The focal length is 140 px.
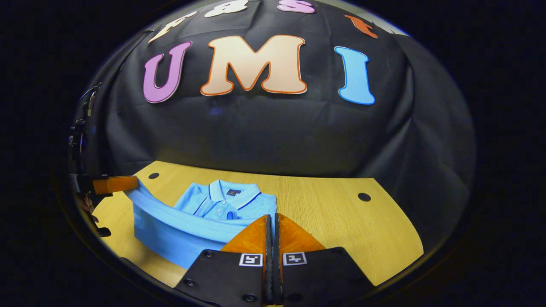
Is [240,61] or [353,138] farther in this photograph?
[353,138]

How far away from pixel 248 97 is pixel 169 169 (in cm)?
48.9

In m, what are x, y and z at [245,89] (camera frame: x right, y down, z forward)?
(-0.090, -0.250, 0.387)

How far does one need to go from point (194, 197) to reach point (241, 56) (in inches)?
21.66

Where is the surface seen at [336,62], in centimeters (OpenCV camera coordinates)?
(23.5, -40.1, 34.5)

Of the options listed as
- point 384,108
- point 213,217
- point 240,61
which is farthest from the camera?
point 384,108

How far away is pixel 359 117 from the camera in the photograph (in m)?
0.430

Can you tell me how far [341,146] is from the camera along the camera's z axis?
47.9cm

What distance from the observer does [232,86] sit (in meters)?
0.379

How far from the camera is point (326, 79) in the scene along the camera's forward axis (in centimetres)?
37.8

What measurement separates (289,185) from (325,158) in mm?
183

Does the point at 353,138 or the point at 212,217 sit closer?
the point at 212,217

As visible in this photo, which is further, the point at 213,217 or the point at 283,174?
the point at 283,174

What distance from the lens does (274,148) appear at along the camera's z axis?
48.1 cm

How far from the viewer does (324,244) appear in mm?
235

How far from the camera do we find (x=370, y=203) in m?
0.350

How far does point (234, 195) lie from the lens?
403 millimetres

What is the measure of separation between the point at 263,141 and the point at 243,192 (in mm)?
204

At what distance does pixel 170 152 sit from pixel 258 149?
408 millimetres

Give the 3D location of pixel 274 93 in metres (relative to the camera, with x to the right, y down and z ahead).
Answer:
(0.005, -0.235, 0.398)

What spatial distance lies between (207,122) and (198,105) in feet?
0.260

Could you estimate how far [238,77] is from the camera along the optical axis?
0.367m

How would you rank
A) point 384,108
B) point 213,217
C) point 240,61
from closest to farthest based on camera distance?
point 213,217 < point 240,61 < point 384,108
